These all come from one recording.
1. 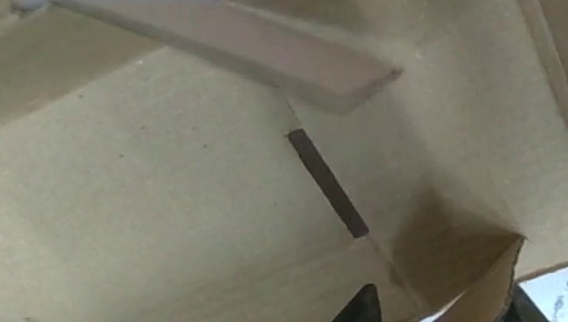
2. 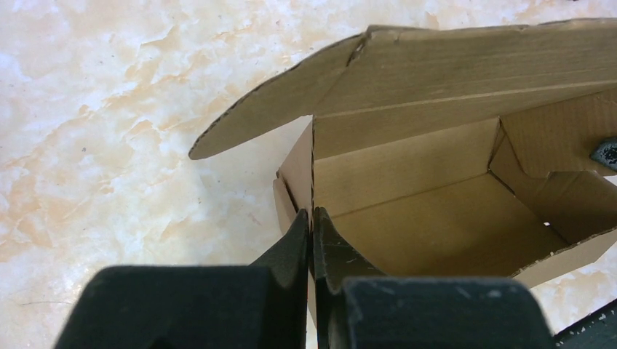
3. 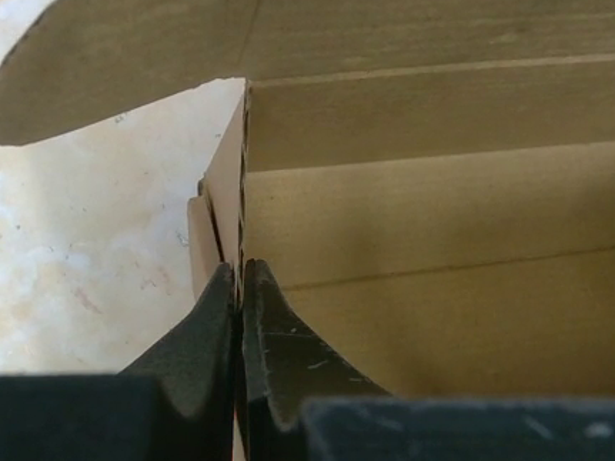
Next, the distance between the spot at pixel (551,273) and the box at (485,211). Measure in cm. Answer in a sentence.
The distance is about 3.9 cm.
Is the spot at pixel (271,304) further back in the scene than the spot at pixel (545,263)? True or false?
false
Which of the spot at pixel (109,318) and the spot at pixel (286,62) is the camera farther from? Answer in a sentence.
The spot at pixel (109,318), it's more distant.
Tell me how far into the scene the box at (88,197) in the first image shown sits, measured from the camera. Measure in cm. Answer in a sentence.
The camera is 16.9 cm from the box at (88,197) in the first image shown.
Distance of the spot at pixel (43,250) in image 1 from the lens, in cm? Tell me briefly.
Approximately 17.8 cm.
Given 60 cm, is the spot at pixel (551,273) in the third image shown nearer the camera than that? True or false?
true
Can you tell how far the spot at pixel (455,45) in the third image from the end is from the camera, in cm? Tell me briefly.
13.8 cm from the camera.
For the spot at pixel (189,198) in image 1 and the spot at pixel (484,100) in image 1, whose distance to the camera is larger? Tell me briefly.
The spot at pixel (189,198) in image 1, I'd say.
